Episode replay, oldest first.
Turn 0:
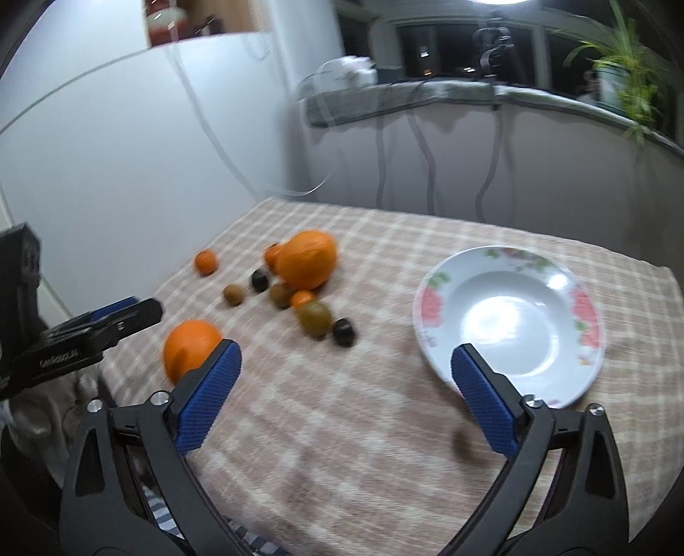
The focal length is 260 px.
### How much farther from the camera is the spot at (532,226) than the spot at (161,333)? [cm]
17.2 centimetres

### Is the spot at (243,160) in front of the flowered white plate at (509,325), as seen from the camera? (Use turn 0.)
No

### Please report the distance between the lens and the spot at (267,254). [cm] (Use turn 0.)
32.6 centimetres

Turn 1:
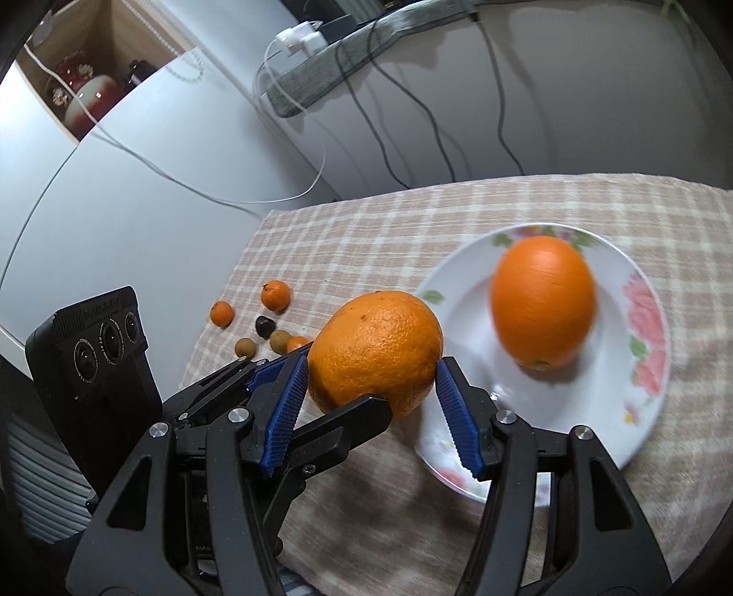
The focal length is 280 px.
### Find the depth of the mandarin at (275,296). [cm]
31.7 centimetres

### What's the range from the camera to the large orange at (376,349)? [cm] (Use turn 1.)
11.1 centimetres

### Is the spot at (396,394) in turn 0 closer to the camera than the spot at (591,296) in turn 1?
No

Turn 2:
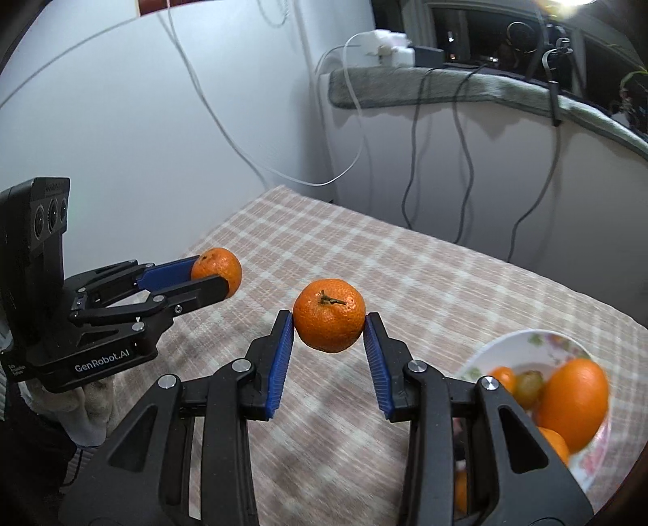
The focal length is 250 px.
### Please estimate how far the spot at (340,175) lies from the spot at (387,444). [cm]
54.0 centimetres

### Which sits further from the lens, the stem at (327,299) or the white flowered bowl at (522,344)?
The white flowered bowl

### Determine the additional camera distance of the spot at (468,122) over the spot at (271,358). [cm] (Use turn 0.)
16.5 centimetres

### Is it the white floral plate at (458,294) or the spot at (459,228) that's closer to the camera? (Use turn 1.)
The white floral plate at (458,294)

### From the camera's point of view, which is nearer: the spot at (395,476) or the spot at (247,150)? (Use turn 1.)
The spot at (395,476)

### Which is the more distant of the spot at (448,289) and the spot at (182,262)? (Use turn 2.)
The spot at (448,289)

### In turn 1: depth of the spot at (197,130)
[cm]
38.8 centimetres

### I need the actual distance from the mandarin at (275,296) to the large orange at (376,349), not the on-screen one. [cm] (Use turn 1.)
23.5 centimetres

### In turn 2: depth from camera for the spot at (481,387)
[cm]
6.1 centimetres

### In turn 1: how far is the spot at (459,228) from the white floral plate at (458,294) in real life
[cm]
8.8 centimetres

